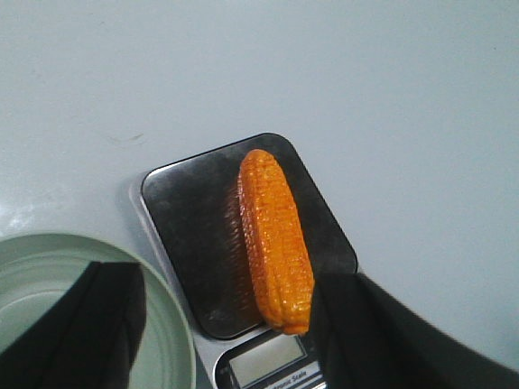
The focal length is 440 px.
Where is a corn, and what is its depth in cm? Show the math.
Position in the image: (279, 262)
Edge pixels: (257, 148), (293, 333)
Apparent span = √((293 - 257)² + (333 - 148)²) = 188 px
Real span ≈ 13.4 cm
Depth = focal length · real span / apparent span = 440 · 13.4 / 188 = 31.4 cm
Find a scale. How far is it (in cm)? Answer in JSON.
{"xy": [263, 370], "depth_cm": 31.2}
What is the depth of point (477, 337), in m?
0.377
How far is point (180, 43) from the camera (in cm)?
45.1
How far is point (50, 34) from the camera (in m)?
0.427
